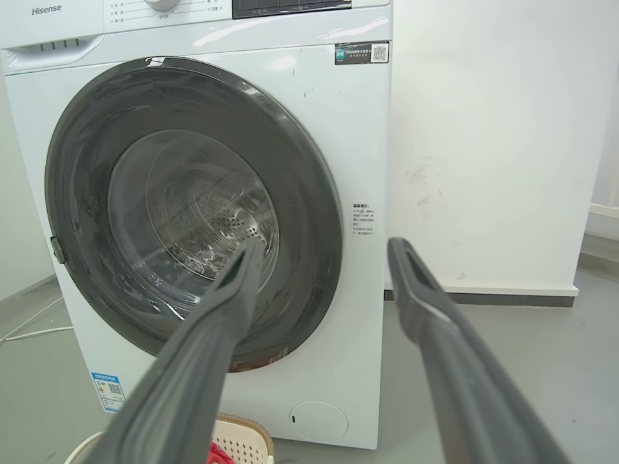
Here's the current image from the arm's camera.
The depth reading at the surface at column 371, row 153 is four hundred nineteen millimetres.
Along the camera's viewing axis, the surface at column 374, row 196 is four hundred thirty-seven millimetres out.
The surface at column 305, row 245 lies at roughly four hundred thirty-seven millimetres from the camera.
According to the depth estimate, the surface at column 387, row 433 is six hundred sixty-two millimetres from the camera.
